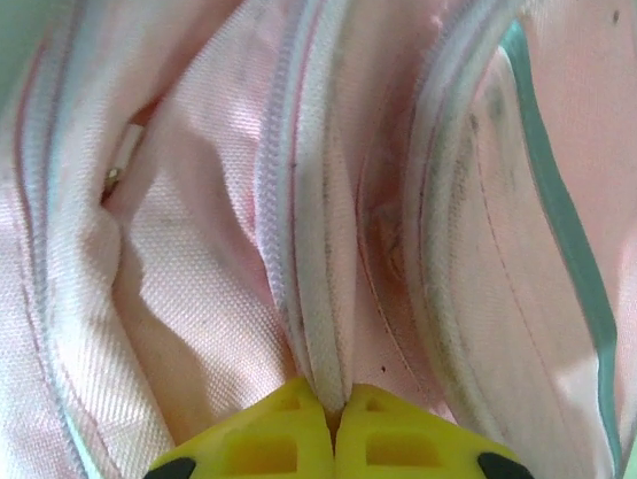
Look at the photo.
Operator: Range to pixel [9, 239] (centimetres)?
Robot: I'd estimate 9 cm.
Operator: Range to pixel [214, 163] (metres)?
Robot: Around 0.10 m.
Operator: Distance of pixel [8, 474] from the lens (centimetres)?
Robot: Roughly 10 cm from the viewpoint.
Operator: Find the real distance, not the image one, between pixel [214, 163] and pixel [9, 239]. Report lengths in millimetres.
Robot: About 45 mm, straight-line.
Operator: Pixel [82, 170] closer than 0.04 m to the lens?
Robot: no
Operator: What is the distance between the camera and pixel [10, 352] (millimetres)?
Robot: That's 94 mm.
